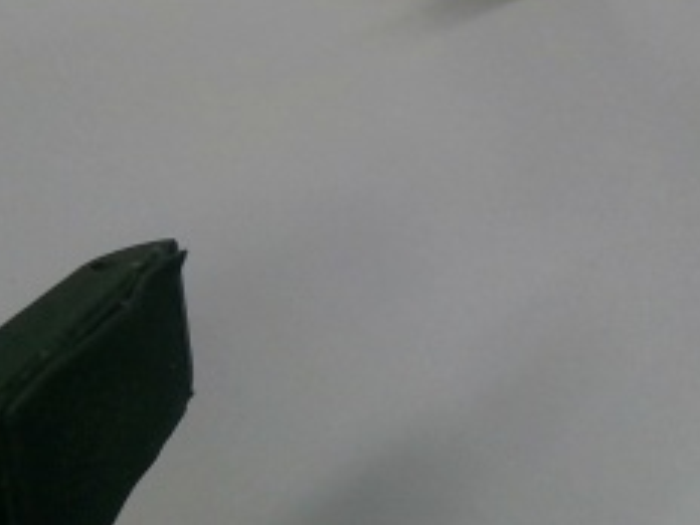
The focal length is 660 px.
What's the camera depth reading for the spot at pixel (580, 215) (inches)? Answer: 7.5 in.
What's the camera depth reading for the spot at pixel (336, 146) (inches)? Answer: 8.4 in.
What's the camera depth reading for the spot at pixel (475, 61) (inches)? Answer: 9.5 in.
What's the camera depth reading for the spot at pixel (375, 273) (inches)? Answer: 7.1 in.
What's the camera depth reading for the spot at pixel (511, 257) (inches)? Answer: 7.1 in.
